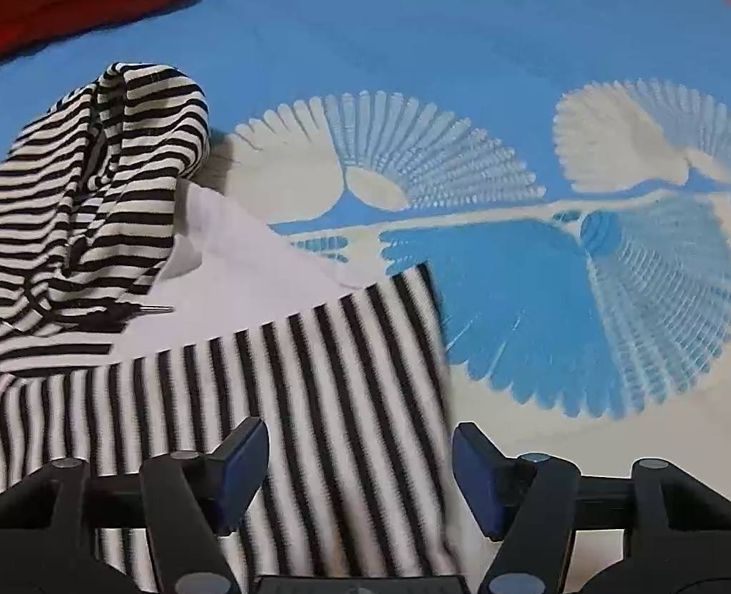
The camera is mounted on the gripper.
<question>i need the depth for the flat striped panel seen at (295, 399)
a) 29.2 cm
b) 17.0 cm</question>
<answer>a</answer>
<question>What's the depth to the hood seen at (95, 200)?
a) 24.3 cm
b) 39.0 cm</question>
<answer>b</answer>
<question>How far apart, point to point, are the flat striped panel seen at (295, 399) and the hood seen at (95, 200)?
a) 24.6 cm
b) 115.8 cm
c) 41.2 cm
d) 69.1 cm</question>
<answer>a</answer>
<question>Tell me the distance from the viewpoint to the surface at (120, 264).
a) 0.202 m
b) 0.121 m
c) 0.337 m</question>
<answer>c</answer>
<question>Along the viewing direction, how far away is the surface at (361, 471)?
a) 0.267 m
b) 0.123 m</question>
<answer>a</answer>
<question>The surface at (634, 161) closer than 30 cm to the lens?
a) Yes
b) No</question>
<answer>b</answer>
